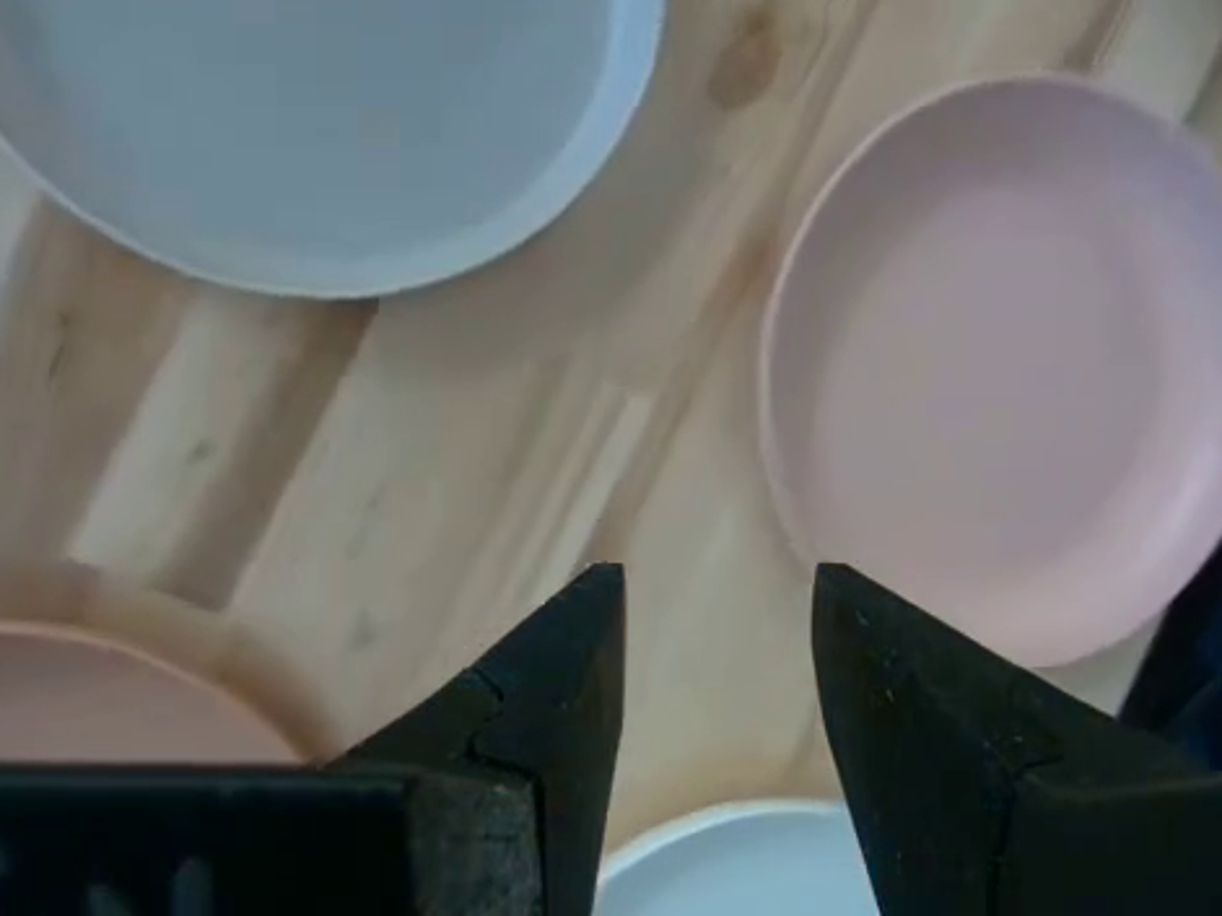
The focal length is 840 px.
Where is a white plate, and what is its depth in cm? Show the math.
Pixel: (323, 138)
Edge pixels: (1, 140), (618, 140)
Apparent size = 618 - 1 = 617 px
True size ≈ 15.9 cm
Distance = focal length * true size / apparent size = 840 * 15.9 / 617 = 21.6 cm
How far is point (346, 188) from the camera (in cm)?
23.9
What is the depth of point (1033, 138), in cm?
29.5
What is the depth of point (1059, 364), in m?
0.309
